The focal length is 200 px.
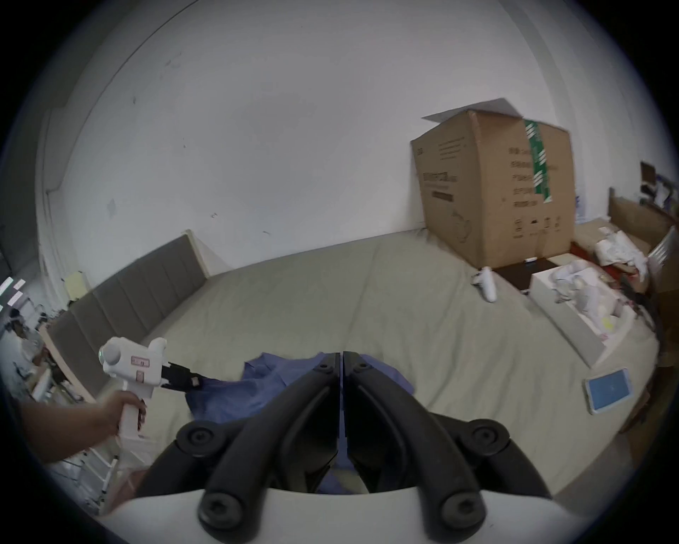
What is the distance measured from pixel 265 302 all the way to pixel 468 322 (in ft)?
2.111

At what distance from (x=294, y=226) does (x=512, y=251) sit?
1.064 metres

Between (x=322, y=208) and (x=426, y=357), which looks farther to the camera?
(x=322, y=208)

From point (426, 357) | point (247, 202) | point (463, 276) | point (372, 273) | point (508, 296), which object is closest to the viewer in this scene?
point (426, 357)

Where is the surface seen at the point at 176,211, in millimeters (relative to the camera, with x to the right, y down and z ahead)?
(-1180, -441, 1094)

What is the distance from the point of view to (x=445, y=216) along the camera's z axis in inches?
29.73

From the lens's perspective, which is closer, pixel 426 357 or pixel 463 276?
pixel 426 357

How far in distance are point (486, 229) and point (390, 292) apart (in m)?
0.352

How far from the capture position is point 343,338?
44.4 centimetres

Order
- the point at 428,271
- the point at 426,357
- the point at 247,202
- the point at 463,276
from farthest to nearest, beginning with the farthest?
the point at 247,202 > the point at 428,271 > the point at 463,276 > the point at 426,357

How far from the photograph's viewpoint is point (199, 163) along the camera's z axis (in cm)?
95.8

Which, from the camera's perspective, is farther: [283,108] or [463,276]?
[283,108]

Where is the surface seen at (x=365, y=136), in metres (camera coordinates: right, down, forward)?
(0.139, -0.717, 0.901)

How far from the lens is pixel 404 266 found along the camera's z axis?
0.694 m

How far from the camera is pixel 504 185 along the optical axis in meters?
0.414

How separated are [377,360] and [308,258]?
0.747 m

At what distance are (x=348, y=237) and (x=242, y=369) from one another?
35.32 inches

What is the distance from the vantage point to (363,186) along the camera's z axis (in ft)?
3.345

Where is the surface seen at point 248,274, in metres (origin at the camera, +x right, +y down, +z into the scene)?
(-0.513, 0.013, 1.052)

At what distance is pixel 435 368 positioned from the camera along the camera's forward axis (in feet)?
1.010

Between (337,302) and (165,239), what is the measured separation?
5.057 ft

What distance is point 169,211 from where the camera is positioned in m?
1.095

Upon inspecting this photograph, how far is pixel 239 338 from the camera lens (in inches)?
20.79
